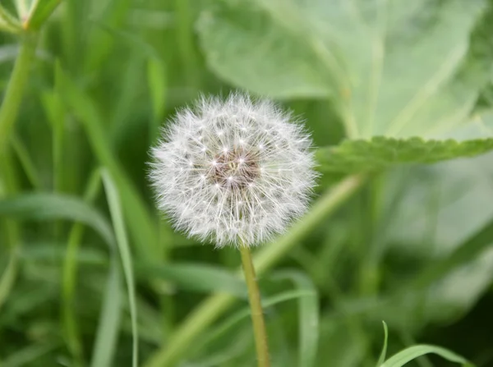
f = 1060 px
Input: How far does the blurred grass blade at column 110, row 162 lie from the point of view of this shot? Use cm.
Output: 38.4 cm.
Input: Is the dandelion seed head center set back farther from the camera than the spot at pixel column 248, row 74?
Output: No.
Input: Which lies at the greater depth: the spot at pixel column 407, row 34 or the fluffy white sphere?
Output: The spot at pixel column 407, row 34.
